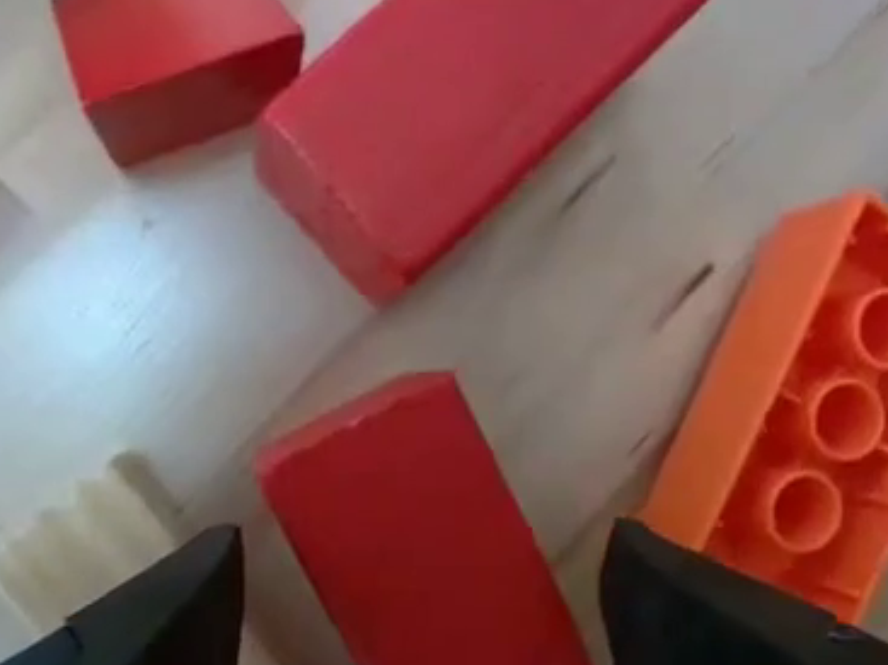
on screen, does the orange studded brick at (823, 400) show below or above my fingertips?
above
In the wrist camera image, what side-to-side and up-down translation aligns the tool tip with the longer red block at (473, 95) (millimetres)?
6 mm to the right and 61 mm up
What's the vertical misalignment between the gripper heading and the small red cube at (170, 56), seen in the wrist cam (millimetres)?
67 mm up
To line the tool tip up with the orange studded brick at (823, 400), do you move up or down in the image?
up
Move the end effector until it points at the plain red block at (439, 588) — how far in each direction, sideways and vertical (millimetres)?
2 mm to the right and 1 mm down
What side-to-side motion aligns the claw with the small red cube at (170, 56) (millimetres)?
34 mm to the left
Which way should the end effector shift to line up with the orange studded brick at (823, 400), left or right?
right
